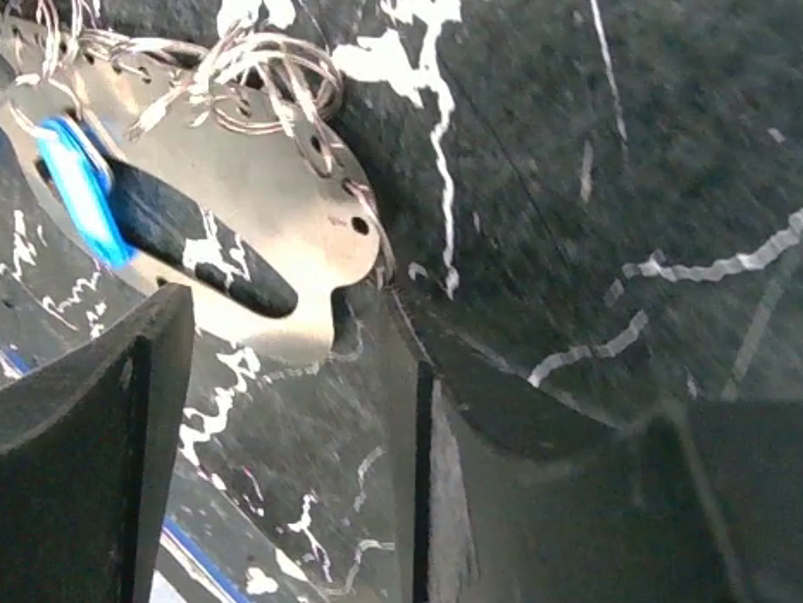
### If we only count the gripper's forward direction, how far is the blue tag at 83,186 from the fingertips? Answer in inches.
Roughly 2.0 in.

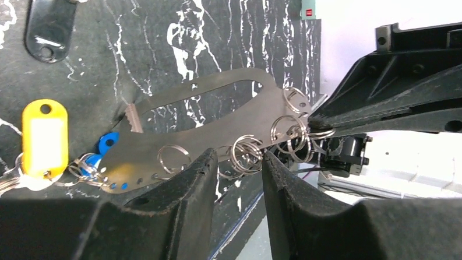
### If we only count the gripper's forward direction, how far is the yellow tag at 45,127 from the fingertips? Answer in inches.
Roughly 0.5 in.

